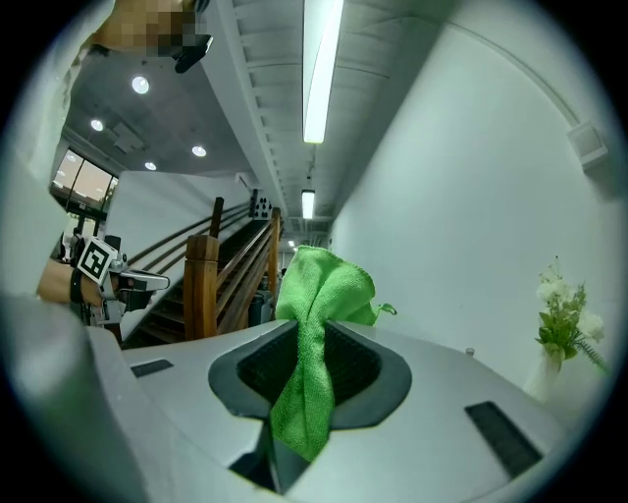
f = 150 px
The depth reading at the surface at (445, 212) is 0.500 m.
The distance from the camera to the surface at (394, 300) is 0.882 m.
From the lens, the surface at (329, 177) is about 2.263 m away.
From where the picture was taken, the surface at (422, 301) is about 0.631 m away.
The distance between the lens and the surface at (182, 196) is 1.927 m.
